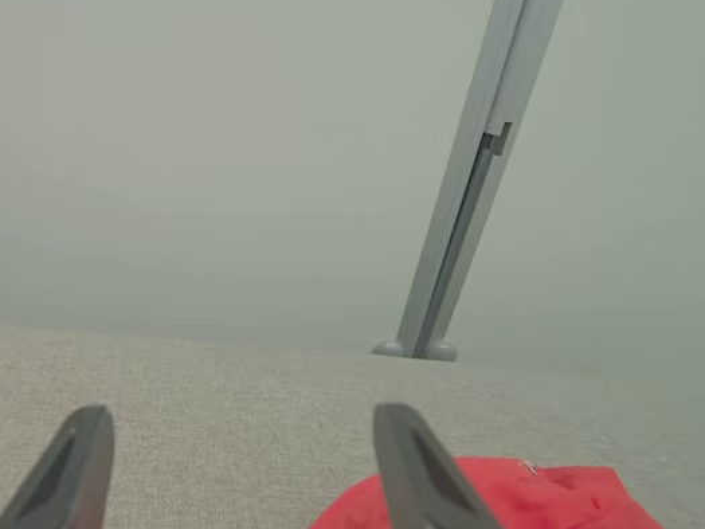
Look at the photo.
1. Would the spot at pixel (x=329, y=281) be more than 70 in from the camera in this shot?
No.
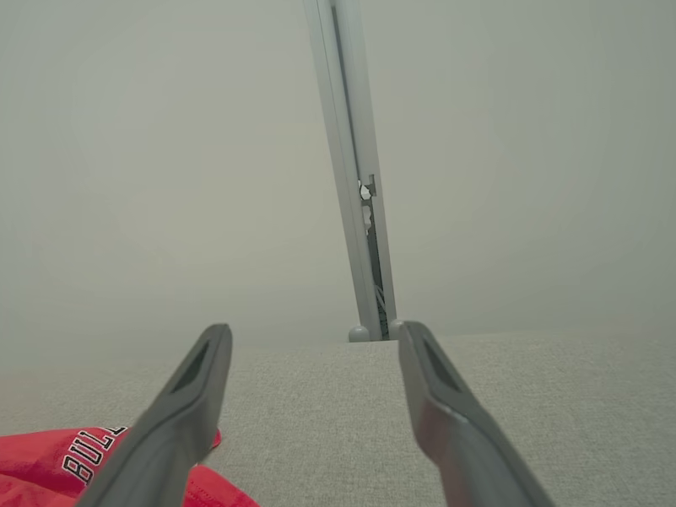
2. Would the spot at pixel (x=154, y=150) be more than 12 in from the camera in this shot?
Yes.
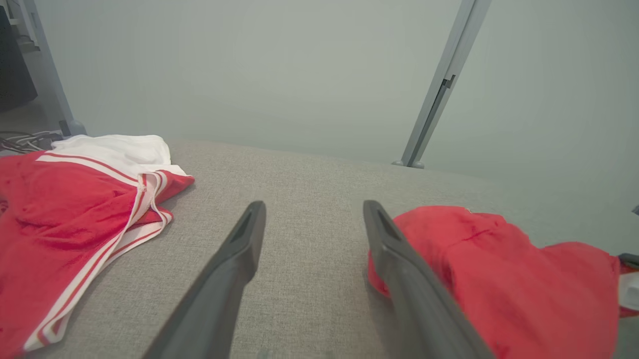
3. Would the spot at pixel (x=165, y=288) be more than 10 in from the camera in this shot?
No.
